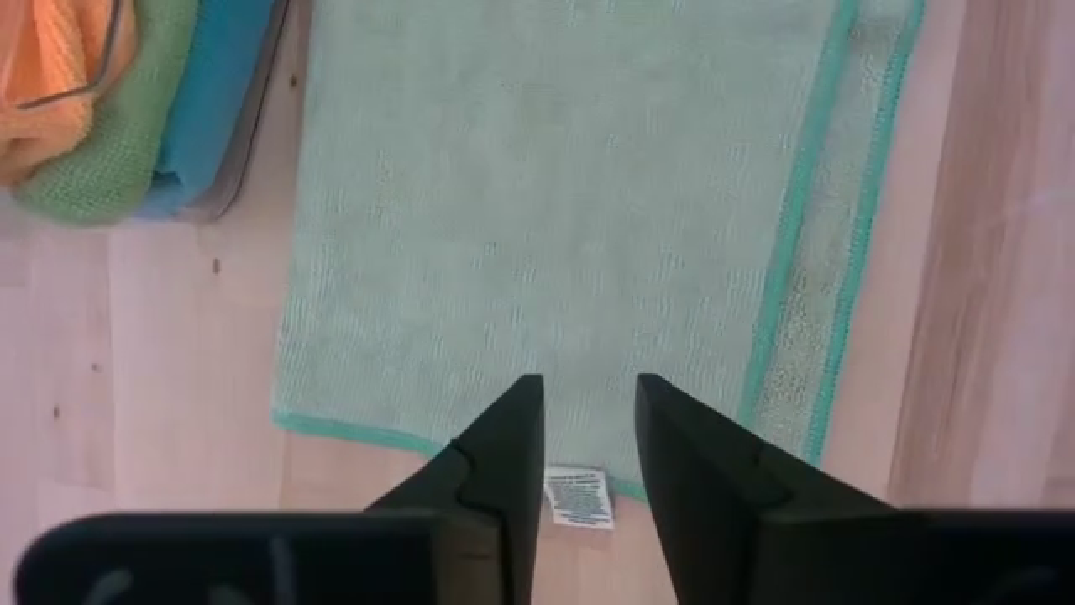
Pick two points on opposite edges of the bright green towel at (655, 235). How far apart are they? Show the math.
Physical size ≈ 21.2 cm
Opposite edges: (298, 198), (864, 257)
Size in pixels = √((864 - 298)² + (257 - 198)²) = 569 px
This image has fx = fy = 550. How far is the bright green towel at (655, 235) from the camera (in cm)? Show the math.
Depth = focal length · physical size / size in pixels = 550 · 21.2 / 569 = 20.5 cm
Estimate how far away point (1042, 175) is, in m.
0.168
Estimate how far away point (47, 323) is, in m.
0.251
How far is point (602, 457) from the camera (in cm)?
20.7
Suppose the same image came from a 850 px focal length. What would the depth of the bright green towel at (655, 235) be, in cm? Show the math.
Depth = focal length · physical size / size in pixels = 850 · 21.2 / 569 = 31.7 cm
